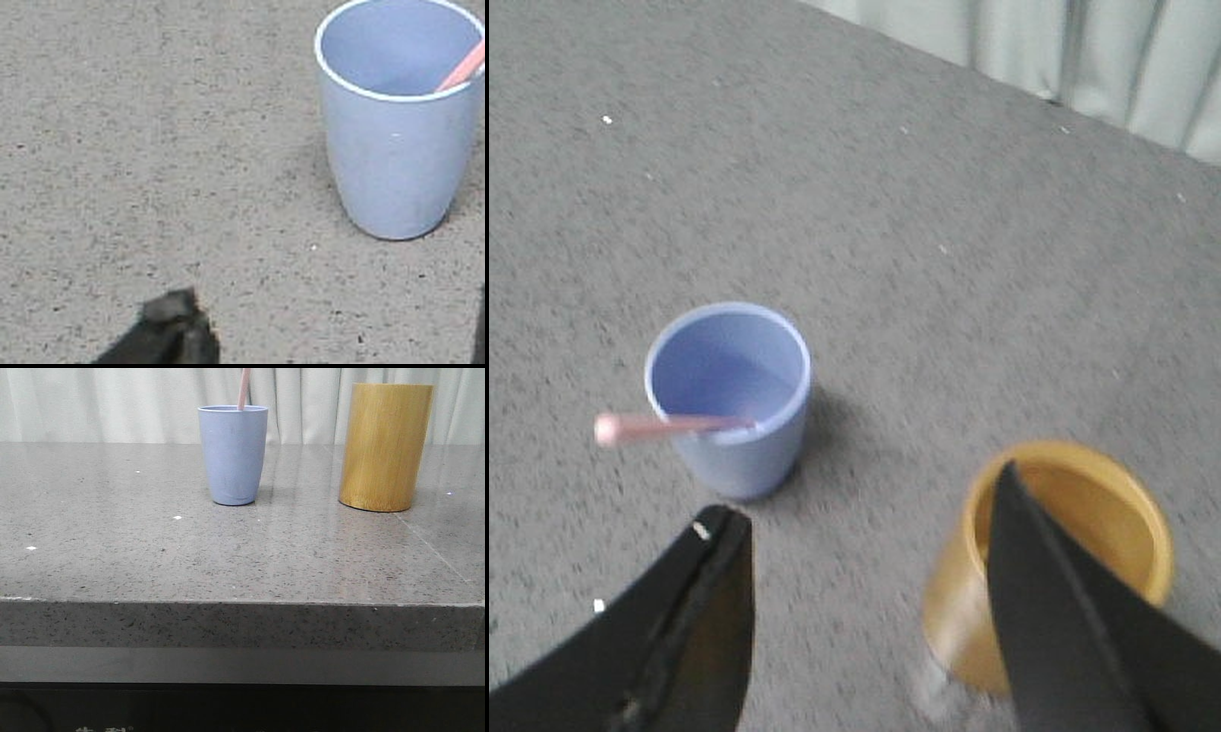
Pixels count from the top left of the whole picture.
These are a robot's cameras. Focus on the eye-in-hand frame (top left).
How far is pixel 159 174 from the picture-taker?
509mm

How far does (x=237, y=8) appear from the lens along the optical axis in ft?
2.015

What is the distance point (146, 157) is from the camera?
0.519 meters

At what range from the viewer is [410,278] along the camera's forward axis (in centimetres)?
44.2

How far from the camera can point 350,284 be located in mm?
443

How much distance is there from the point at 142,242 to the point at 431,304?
0.148 meters

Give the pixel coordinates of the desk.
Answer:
[40,113]

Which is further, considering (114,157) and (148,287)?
(114,157)

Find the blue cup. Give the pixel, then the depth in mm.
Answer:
(401, 110), 378 mm

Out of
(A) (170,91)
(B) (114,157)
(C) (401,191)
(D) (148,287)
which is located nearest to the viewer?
(C) (401,191)

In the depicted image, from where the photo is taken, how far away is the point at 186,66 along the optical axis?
1.886ft

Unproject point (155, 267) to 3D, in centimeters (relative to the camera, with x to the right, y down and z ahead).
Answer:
(-4.2, 4.1, 46.3)

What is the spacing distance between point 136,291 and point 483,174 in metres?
0.190

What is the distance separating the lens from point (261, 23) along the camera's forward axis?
600mm

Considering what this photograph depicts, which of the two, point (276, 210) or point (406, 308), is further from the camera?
point (276, 210)

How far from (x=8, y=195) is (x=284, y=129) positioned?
0.494 ft

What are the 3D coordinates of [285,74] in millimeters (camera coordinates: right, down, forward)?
(26, -65, 561)

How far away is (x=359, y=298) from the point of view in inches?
17.19

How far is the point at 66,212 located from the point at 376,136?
18.2 cm
